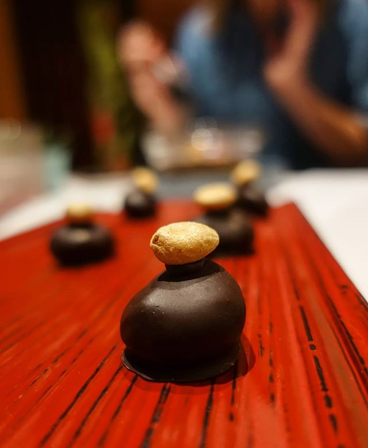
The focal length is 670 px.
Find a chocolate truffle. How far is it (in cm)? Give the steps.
Pixel: (184, 311)
Opposite edges: (173, 381), (197, 224)
Apparent size = sqrt((197 - 173)**2 + (381 - 224)**2) = 159 px
Real size ~ 3.5 cm
Distance from the camera = focal length * real size / apparent size = 670 * 3.5 / 159 = 14.7 cm
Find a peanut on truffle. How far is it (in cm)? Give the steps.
Pixel: (183, 242)
Opposite edges: (150, 247), (218, 238)
Apparent size = sqrt((218 - 150)**2 + (247 - 238)**2) = 69 px
Real size ~ 1.5 cm
Distance from the camera = focal length * real size / apparent size = 670 * 1.5 / 69 = 14.6 cm
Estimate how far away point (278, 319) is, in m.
0.166
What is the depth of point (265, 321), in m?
0.166
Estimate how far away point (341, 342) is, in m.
0.151
